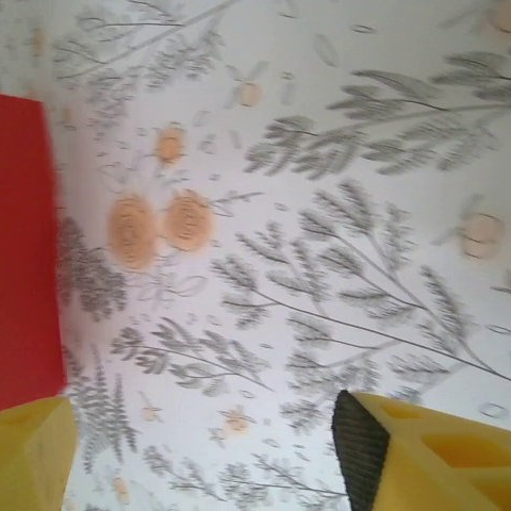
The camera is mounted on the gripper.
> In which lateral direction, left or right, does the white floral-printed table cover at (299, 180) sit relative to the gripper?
Right
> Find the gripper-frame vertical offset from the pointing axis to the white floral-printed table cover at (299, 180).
Up by 3.0 centimeters
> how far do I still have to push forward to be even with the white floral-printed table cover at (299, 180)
8.9 centimeters
